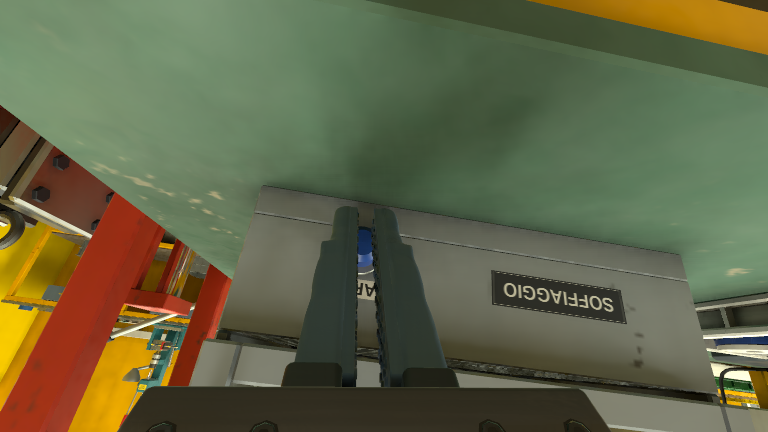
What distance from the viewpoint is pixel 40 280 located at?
129.98 inches

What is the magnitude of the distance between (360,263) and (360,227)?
0.069ft

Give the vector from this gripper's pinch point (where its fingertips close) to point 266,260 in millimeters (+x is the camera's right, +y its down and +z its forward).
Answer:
(-60, 23, 23)

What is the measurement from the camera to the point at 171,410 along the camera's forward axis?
52 millimetres

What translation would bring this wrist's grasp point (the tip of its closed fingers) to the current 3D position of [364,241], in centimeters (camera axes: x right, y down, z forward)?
(-0.1, 1.1, 1.7)

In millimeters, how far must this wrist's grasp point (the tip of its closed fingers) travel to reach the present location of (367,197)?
45

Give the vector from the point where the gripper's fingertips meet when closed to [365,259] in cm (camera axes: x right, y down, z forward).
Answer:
(-0.1, 2.1, 1.5)

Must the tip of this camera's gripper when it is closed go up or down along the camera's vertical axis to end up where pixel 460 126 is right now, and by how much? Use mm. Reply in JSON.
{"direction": "up", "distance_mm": 42}

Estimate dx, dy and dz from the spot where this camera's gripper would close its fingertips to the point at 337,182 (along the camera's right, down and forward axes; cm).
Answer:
(-1.8, -2.4, 2.9)

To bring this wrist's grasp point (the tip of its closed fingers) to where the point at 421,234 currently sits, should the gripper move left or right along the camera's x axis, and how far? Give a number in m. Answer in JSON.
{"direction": "right", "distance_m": 0.034}

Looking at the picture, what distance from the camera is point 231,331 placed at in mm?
178

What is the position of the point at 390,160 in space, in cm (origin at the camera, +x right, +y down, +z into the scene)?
(0.3, -2.9, 16.9)

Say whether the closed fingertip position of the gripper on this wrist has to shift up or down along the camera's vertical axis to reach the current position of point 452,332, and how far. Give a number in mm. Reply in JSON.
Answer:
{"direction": "down", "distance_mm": 65}

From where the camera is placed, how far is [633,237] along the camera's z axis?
21.8 centimetres

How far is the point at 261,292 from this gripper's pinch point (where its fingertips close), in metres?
0.07

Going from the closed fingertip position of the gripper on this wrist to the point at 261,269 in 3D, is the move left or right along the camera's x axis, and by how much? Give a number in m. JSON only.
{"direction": "left", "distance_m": 0.062}

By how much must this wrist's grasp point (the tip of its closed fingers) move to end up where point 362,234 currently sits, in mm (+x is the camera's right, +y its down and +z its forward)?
(-2, 8, 19)

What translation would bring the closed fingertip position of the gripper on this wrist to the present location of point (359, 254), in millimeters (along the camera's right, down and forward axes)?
(-4, 18, 14)
